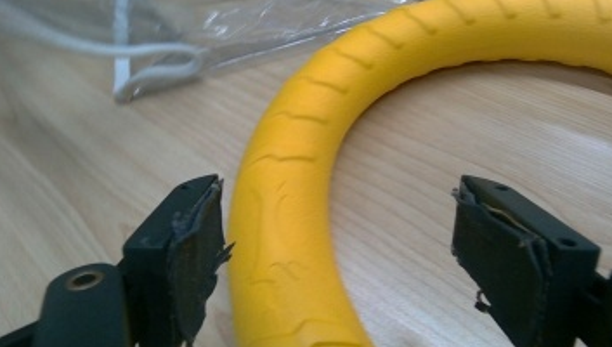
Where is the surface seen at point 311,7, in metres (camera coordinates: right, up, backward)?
(0.004, 0.134, -0.306)

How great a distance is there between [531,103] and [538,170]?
1.95 inches

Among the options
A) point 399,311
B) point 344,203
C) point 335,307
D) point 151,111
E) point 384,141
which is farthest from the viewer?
point 151,111

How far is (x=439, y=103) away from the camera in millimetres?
221

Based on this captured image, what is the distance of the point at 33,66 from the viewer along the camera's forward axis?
29.9cm

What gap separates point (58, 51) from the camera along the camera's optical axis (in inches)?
12.21

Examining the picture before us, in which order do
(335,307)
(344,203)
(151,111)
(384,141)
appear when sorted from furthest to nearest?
1. (151,111)
2. (384,141)
3. (344,203)
4. (335,307)

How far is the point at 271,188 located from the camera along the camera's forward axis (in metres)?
0.153

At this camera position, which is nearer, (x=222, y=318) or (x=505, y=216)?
(x=505, y=216)

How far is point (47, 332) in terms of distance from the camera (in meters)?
0.052

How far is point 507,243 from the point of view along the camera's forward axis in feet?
0.243

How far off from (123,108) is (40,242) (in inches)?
3.96

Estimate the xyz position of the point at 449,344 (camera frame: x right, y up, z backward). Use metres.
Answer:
(0.055, -0.065, -0.142)

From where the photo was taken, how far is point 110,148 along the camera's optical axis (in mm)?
230

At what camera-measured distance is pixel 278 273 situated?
0.131 m

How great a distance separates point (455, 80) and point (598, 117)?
0.077 m

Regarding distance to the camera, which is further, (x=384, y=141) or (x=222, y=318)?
(x=384, y=141)

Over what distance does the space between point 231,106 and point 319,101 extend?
0.079 metres

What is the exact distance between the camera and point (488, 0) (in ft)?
0.695

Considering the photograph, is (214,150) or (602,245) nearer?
(602,245)

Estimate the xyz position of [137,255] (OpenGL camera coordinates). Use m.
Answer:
(-0.029, -0.014, -0.065)

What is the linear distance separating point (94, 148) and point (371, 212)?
173mm

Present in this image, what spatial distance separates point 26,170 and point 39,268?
0.244 ft
